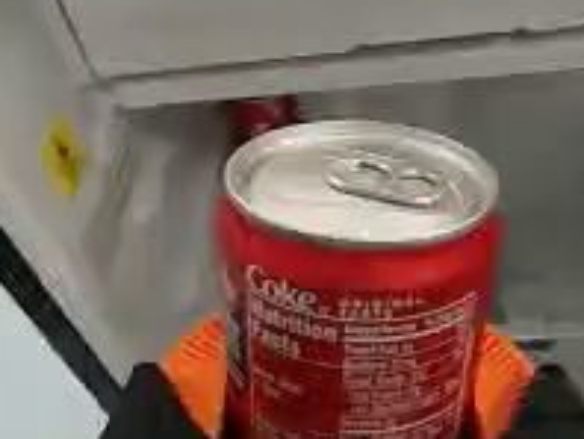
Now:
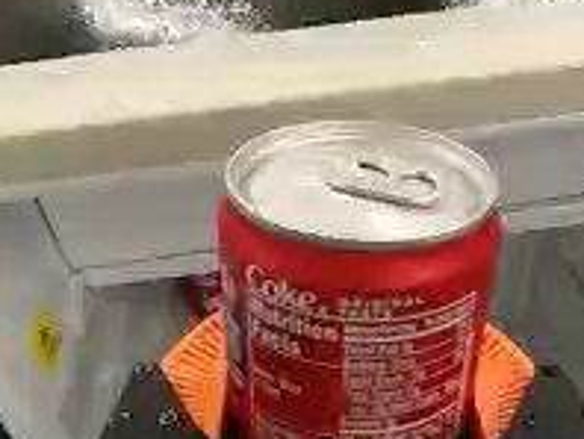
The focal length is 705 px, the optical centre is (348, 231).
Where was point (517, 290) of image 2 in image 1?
out of view
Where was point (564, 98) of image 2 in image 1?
out of view
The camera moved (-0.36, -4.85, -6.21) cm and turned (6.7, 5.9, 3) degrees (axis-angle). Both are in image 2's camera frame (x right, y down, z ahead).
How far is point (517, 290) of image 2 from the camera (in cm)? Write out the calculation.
Same point in image 1: out of view, so can't triangulate
Depth ≈ 82.0 cm
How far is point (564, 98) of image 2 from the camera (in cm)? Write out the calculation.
Same point in image 1: out of view, so can't triangulate
Depth ≈ 25.1 cm
